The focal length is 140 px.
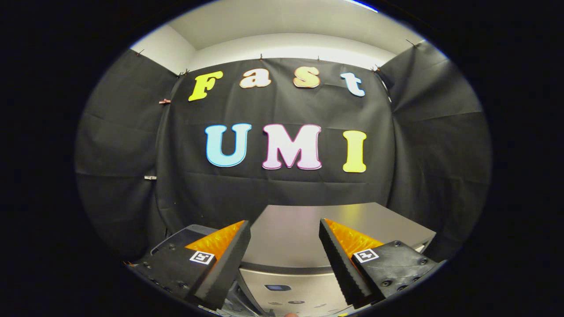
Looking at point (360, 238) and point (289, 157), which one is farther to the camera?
point (289, 157)

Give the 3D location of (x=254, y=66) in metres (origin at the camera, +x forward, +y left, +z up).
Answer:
(0.838, 0.236, 0.861)

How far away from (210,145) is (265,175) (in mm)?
417

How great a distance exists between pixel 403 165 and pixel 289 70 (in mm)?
1094

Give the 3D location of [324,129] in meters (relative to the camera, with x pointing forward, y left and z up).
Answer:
(0.829, -0.237, 0.242)

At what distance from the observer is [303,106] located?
83.8cm

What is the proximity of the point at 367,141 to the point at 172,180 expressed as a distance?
4.558 ft

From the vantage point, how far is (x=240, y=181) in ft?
2.725

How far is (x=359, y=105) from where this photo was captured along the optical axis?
823mm

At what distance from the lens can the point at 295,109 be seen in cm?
83.9

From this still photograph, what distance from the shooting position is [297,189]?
32.79 inches

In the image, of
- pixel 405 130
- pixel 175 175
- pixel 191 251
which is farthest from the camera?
pixel 175 175

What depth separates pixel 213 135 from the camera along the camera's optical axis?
32.74 inches

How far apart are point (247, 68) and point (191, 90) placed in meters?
0.493

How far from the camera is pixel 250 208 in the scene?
82.7cm

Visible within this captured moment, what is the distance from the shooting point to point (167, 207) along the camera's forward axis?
0.787 meters

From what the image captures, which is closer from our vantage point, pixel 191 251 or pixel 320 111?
pixel 191 251

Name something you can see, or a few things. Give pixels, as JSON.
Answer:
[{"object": "plain white wall", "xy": [291, 44]}]
